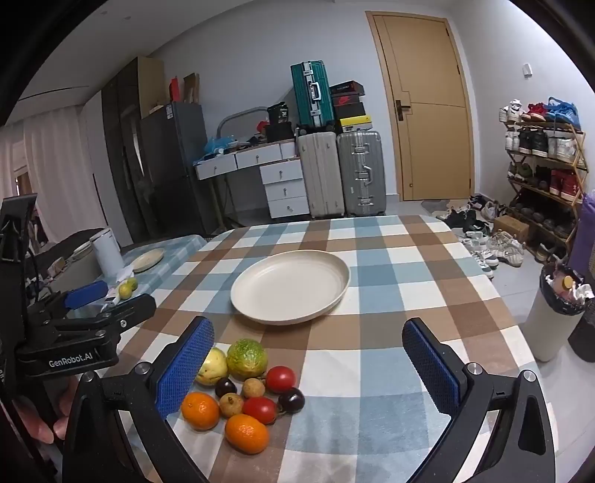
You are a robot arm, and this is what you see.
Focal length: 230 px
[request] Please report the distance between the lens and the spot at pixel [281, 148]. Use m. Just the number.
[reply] 1.694
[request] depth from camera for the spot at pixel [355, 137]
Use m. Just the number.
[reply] 1.534
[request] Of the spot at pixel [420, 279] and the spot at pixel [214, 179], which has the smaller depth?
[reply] spot at pixel [420, 279]
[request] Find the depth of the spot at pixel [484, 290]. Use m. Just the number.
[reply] 0.284
